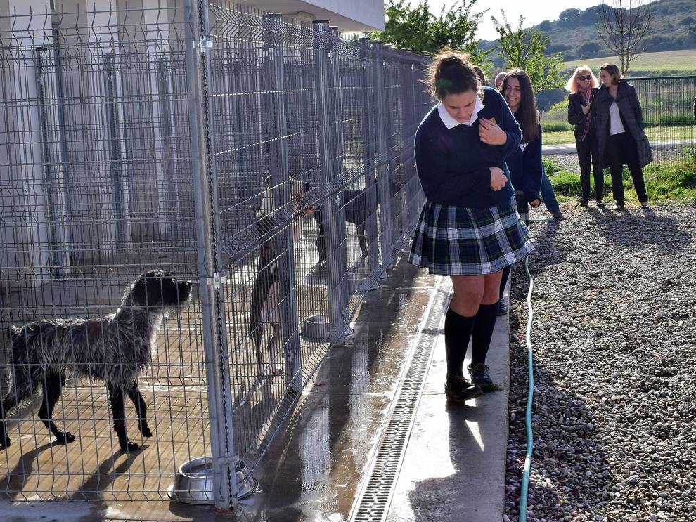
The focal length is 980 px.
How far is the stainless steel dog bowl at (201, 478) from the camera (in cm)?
414.5
